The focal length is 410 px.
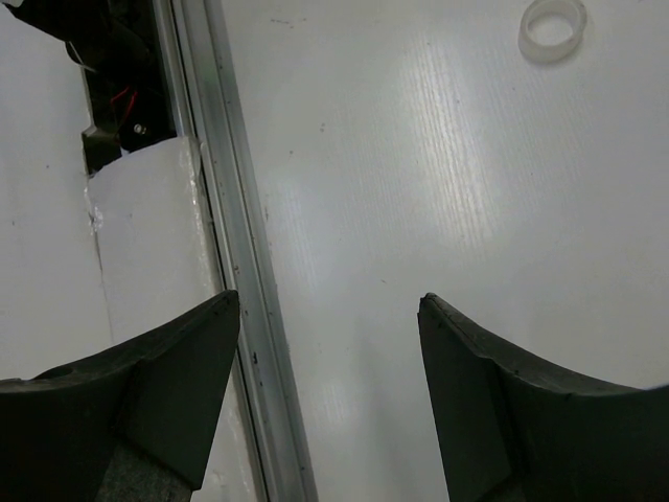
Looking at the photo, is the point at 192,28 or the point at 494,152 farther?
the point at 192,28

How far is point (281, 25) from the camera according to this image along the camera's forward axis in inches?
16.87

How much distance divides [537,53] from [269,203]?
283 millimetres

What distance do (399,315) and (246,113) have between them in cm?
26.4

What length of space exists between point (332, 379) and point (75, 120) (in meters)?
0.44

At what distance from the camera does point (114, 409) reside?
70 millimetres

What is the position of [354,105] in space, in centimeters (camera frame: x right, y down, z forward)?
(1.1, -14.0, 40.2)

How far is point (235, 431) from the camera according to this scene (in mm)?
418

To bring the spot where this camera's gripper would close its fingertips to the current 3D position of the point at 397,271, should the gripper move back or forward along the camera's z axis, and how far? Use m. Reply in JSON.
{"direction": "forward", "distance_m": 0.234}

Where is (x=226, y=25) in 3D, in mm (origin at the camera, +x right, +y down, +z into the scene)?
(-130, -245, 449)

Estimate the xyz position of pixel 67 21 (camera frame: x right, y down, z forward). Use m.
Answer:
(-0.242, -0.199, 0.356)

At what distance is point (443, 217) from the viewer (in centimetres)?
37.4

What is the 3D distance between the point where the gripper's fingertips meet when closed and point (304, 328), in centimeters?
26.7

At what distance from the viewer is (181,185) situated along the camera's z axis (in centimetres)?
44.9

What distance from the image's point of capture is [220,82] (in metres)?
0.46

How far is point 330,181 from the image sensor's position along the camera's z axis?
40.6 centimetres

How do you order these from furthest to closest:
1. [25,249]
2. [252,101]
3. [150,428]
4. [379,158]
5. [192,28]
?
[25,249], [192,28], [252,101], [379,158], [150,428]

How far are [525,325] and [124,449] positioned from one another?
34.1 cm

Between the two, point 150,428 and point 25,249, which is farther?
point 25,249

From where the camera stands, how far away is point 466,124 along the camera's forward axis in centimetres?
37.1

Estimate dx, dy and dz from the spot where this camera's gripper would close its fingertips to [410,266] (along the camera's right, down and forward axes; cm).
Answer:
(6.7, -0.2, 23.1)

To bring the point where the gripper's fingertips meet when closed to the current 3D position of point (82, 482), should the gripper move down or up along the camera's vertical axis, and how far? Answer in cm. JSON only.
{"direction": "down", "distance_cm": 1.9}

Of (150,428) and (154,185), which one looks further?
(154,185)

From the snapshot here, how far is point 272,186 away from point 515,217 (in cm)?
23.6

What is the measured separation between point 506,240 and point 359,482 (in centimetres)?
26.3

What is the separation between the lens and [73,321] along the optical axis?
48.9cm

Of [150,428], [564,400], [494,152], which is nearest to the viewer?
[564,400]
